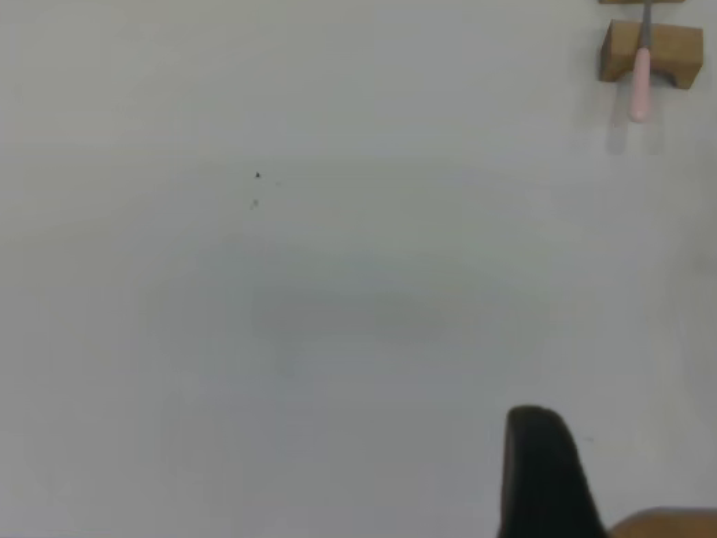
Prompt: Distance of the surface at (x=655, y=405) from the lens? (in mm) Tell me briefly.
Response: Approximately 476 mm.

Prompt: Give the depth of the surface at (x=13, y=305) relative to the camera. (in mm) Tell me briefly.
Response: 528 mm, roughly.

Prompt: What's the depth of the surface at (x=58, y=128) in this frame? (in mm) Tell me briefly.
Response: Roughly 587 mm from the viewpoint.

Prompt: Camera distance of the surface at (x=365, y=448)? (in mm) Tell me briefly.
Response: Looks like 475 mm.

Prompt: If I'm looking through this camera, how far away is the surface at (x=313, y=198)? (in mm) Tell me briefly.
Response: 551 mm or so.

